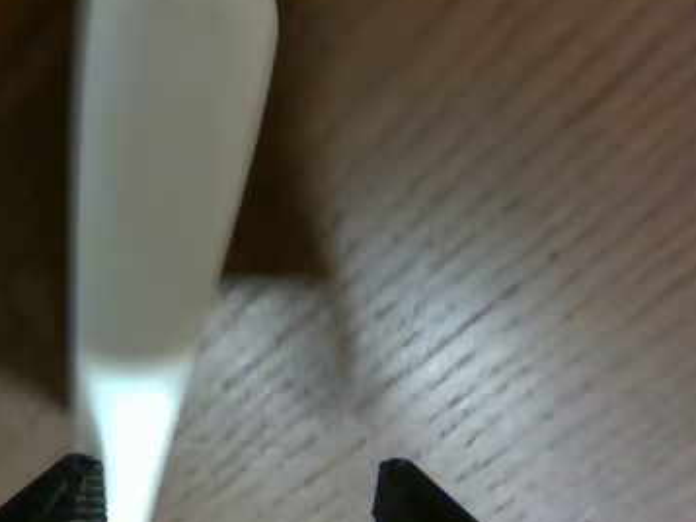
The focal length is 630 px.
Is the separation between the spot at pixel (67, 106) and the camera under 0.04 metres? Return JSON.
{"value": false}
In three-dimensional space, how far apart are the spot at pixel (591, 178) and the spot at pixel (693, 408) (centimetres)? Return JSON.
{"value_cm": 5.1}
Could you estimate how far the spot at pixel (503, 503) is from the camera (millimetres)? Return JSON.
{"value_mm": 124}
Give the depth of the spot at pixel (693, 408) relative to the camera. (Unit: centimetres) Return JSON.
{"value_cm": 12.2}
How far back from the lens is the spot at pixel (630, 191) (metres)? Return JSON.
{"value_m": 0.101}
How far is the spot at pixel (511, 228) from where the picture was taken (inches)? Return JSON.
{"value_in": 3.9}
